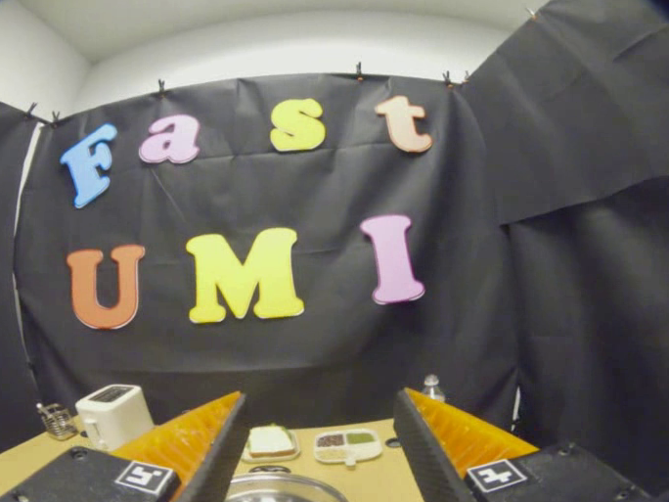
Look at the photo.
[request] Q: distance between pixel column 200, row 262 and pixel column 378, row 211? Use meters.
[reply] approx. 0.597 m
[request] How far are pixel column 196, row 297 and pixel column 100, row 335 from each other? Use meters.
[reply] approx. 0.375 m
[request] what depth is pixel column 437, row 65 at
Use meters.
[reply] approx. 1.454 m
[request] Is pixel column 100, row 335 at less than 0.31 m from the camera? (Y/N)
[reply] N
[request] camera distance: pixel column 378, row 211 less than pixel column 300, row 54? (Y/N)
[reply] Y
